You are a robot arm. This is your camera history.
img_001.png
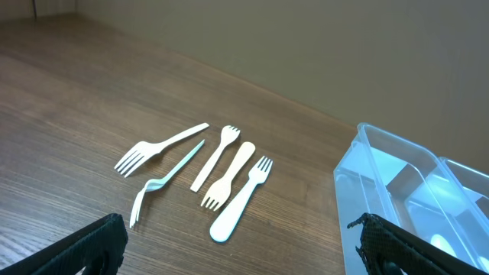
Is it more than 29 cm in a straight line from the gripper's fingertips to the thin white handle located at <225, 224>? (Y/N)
N
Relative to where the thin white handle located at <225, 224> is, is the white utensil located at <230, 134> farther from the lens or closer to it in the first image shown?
farther
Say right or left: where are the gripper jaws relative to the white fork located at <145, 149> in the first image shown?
right
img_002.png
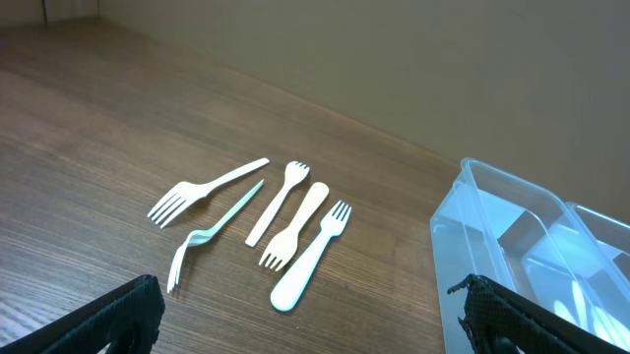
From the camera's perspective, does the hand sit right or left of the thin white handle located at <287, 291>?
right
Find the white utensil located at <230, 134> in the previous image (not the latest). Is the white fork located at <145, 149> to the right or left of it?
left
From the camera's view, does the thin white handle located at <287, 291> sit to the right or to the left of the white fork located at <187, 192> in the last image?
right
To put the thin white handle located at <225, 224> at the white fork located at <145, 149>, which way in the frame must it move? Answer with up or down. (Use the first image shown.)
up
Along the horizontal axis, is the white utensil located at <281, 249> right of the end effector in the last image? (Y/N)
N
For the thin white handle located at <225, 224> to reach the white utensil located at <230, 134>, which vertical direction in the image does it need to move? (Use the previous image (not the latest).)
up
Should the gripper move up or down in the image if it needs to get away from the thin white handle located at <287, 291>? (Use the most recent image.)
up
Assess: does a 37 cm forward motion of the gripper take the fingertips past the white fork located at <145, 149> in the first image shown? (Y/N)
Y
